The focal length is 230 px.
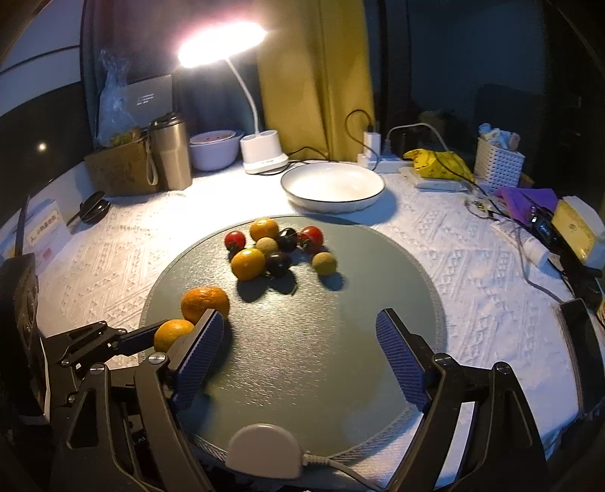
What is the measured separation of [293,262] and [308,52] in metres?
0.43

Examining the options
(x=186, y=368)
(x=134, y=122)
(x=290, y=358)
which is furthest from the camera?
(x=134, y=122)

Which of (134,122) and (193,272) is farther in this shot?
(134,122)

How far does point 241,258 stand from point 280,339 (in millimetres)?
90

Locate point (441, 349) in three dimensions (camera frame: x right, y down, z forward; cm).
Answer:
(12.4, 8.8, 16.1)

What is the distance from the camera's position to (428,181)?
15.38 inches

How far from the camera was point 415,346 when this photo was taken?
3.07 inches

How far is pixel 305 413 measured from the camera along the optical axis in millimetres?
135

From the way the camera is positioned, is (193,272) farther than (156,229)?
No

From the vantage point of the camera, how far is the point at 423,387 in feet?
0.20

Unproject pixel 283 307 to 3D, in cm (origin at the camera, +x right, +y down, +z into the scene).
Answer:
(-1.5, 5.5, 21.2)

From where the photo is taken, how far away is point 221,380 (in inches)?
6.14

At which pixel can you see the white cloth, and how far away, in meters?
(472, 265), 0.236 meters

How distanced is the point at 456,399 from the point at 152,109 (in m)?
0.71

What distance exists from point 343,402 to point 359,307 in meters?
0.09

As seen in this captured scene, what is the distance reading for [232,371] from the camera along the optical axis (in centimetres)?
16.2

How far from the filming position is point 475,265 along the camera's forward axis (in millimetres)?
234

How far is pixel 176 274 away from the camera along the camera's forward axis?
0.25m
